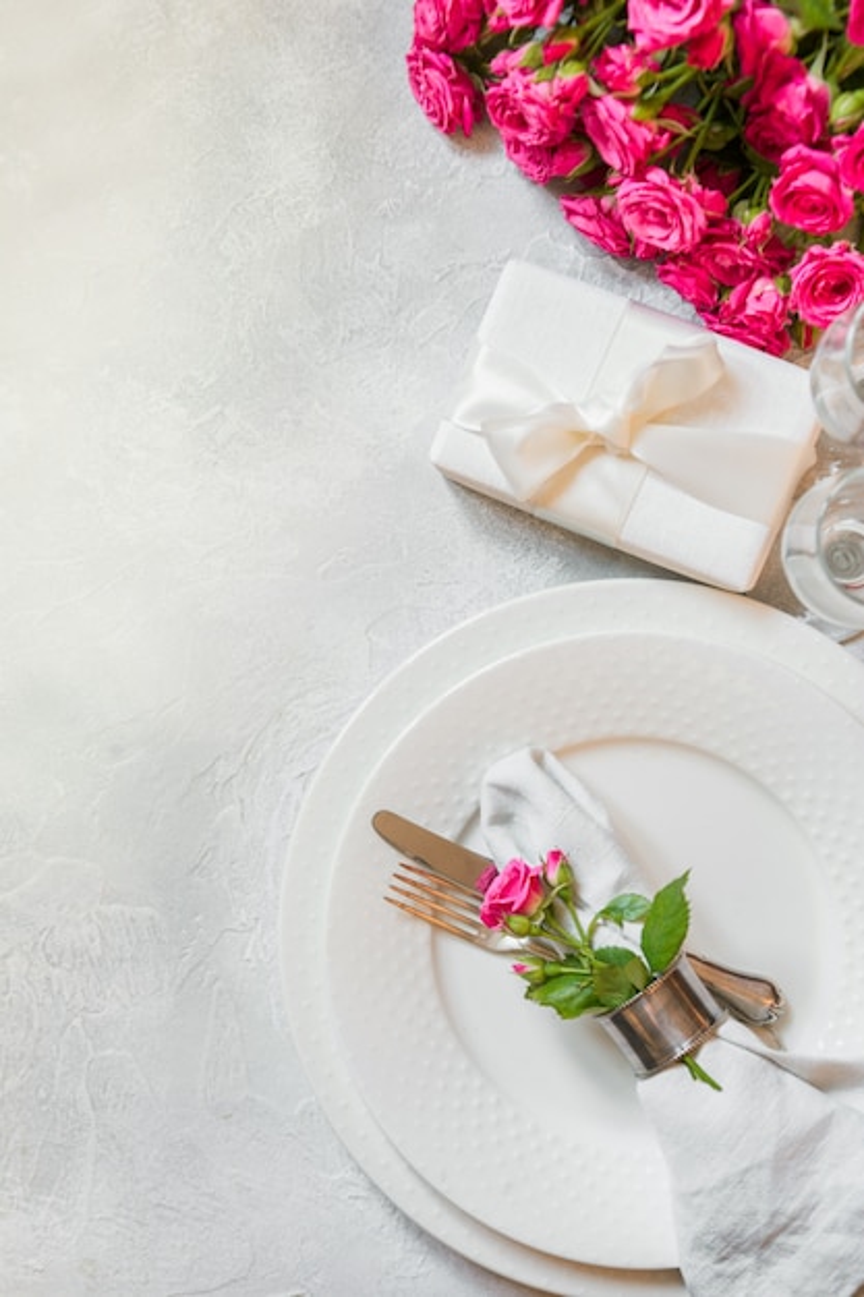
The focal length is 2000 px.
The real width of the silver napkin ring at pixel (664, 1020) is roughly 43 mm.
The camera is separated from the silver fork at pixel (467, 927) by 857 mm.
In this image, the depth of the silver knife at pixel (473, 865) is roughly 850 mm.
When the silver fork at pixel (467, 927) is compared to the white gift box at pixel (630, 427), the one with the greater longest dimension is the silver fork.
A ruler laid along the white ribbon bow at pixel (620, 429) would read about 142 mm.
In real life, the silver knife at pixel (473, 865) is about 190 mm long.
